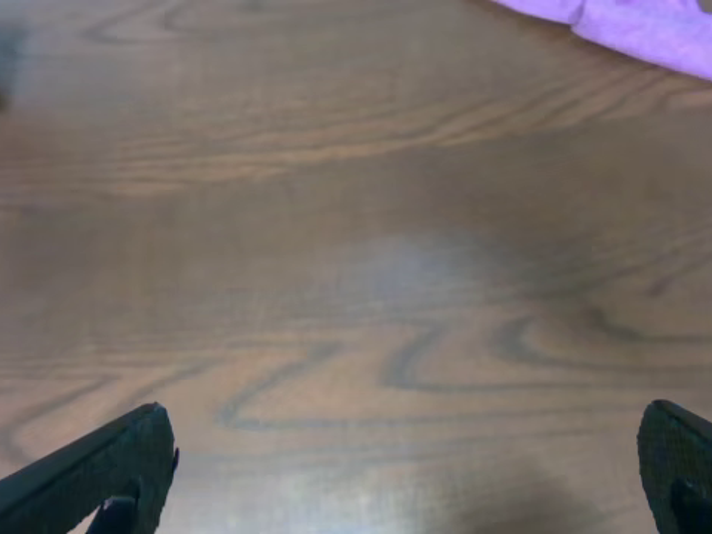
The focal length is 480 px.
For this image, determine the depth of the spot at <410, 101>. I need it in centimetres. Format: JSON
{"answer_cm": 48.4}
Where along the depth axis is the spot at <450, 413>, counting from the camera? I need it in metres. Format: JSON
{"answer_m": 0.365}
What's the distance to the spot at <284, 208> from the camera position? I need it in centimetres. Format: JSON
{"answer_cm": 46.2}
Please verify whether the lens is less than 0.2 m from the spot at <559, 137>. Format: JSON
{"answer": false}
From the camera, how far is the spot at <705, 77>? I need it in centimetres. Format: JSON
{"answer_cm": 43.0}
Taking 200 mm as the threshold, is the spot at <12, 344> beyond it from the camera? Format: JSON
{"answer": true}
